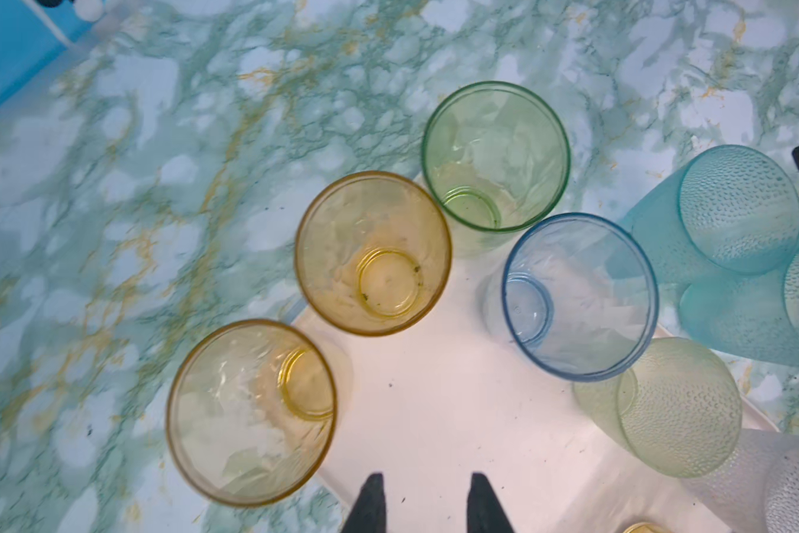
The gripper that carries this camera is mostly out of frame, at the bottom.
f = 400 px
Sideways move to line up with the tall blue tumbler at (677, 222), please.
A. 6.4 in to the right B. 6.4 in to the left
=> A
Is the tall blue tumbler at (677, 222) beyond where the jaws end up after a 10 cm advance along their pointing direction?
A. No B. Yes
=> B
